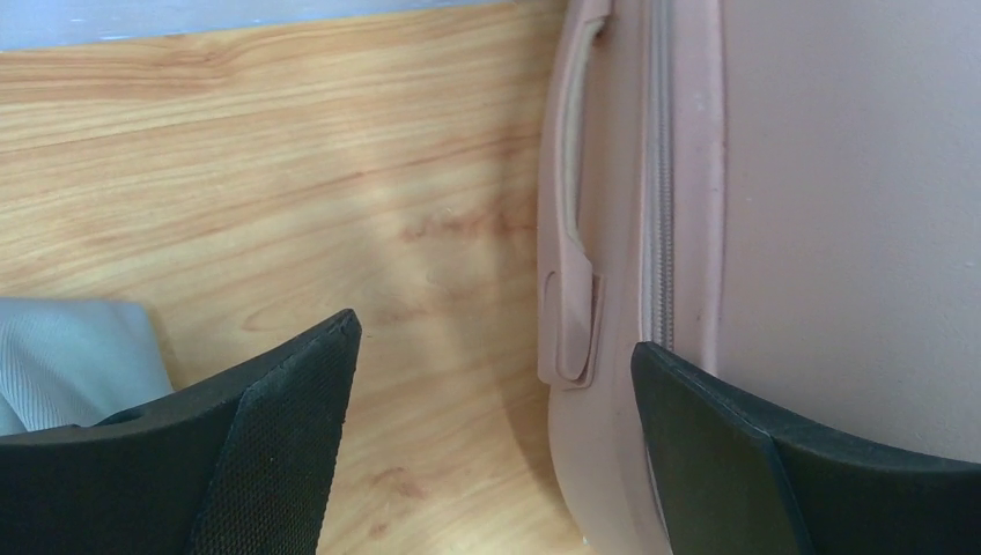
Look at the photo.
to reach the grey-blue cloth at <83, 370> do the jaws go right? No
